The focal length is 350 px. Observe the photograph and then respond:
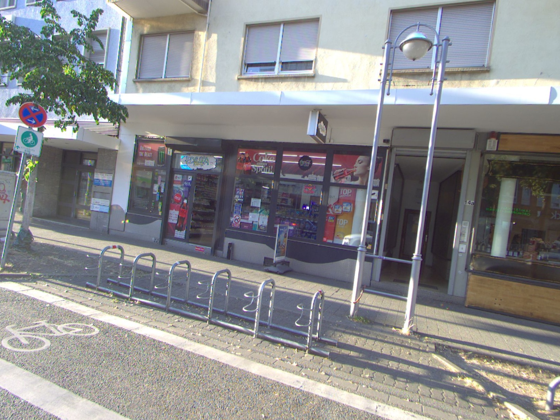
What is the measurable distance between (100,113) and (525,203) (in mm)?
17127

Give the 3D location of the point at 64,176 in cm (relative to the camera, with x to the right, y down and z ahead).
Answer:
(-882, -130, 1401)

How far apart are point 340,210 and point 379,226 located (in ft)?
3.37

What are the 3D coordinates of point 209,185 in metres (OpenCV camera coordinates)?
(-3.25, -1.08, 15.90)

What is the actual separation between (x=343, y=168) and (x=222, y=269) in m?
3.81

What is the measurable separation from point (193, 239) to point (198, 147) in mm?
3310

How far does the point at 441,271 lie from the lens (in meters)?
11.0

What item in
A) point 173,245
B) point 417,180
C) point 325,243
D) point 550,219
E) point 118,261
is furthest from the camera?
point 550,219

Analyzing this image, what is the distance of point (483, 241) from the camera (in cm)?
929

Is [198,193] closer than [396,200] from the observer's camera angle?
No

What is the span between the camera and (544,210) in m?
15.3

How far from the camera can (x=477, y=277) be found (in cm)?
736

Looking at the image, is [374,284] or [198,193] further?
[198,193]

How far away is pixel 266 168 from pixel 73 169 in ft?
31.5

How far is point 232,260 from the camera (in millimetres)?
9697

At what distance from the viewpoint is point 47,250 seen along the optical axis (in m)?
7.54

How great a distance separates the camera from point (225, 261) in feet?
30.5

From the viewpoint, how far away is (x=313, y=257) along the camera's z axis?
880cm

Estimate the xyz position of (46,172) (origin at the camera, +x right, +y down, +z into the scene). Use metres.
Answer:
(-9.08, -1.40, 13.32)

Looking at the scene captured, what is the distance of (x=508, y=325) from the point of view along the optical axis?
21.0 feet

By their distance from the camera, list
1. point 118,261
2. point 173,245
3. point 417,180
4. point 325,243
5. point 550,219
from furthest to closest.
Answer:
1. point 550,219
2. point 417,180
3. point 173,245
4. point 325,243
5. point 118,261

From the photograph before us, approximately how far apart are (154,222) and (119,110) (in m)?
4.62

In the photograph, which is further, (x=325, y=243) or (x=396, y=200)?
(x=396, y=200)
